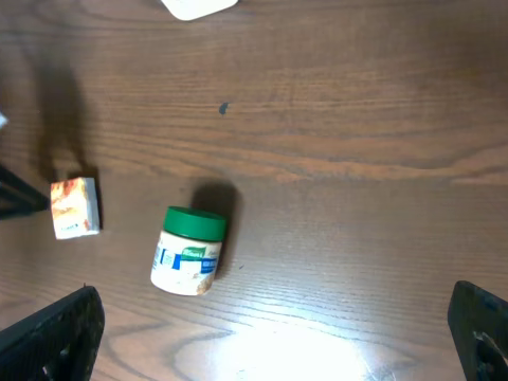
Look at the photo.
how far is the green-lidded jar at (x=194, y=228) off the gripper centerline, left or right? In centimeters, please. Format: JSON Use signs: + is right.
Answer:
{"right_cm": -8}
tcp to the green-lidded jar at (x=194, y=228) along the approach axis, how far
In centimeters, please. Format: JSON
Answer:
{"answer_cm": 23}
